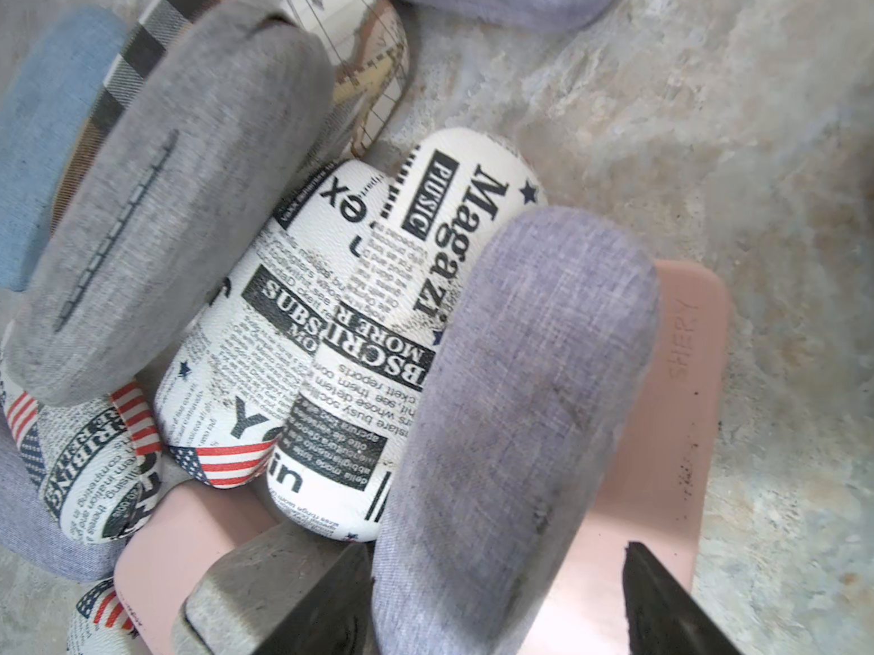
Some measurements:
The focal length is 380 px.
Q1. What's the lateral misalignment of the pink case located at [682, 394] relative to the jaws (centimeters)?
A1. right 6.1

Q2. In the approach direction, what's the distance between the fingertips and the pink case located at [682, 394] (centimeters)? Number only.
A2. 4.0

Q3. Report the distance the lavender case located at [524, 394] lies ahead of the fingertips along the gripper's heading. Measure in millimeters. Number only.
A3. 19

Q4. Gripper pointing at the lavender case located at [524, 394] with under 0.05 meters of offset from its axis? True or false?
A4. True.

